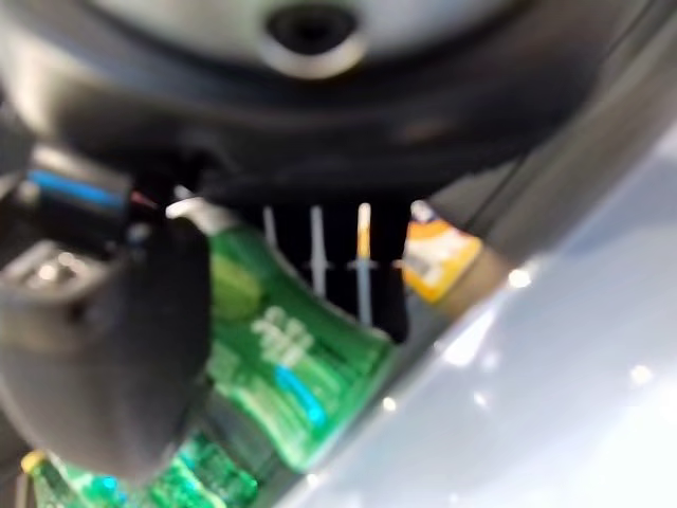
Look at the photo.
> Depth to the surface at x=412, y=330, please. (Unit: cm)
~15.3 cm
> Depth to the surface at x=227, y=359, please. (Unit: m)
~0.086 m
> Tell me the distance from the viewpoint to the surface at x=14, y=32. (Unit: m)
~0.043 m
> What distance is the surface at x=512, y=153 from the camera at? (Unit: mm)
~60 mm
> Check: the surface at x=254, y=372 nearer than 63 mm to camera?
no
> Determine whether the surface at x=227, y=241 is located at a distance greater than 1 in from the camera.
yes
